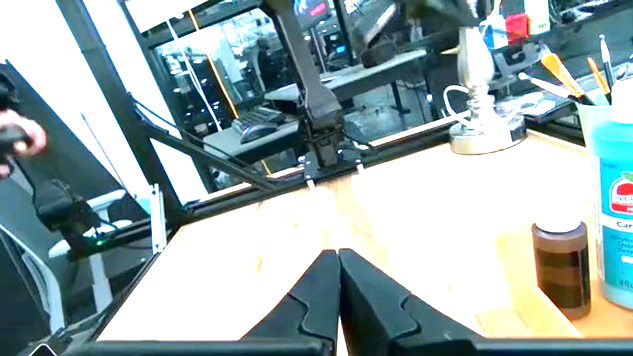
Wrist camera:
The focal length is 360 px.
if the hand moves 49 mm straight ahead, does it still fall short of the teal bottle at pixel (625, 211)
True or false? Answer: true
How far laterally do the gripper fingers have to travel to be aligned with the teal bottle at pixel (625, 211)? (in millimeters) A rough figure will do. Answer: right: 196 mm
